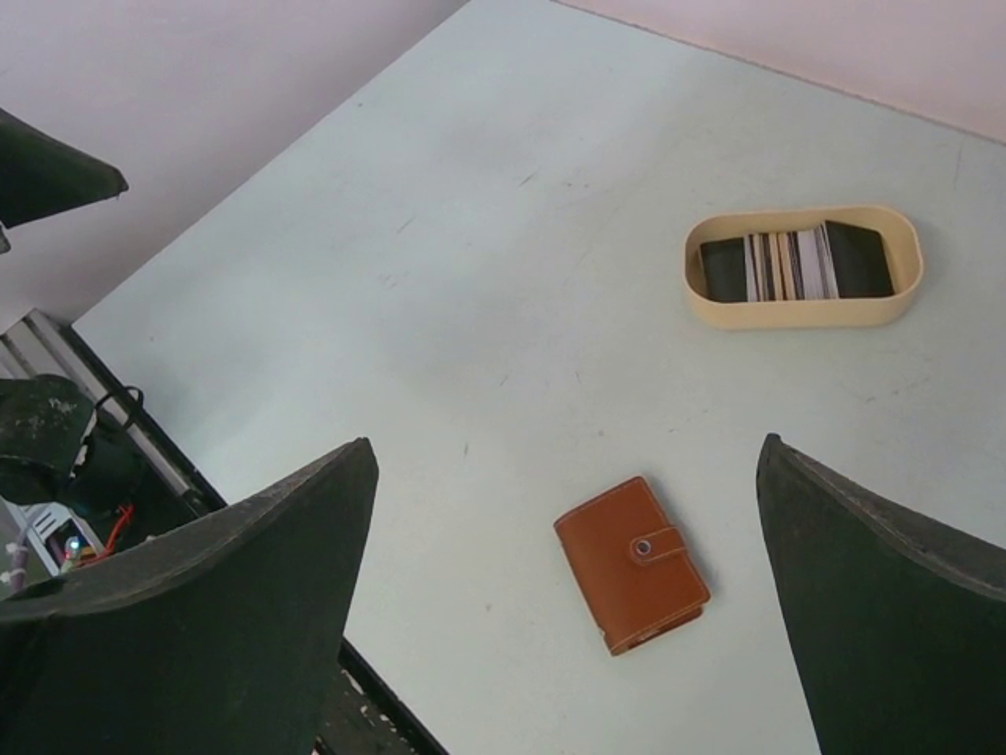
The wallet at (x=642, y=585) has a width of 8.0cm.
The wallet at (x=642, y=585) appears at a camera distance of 46.9cm.
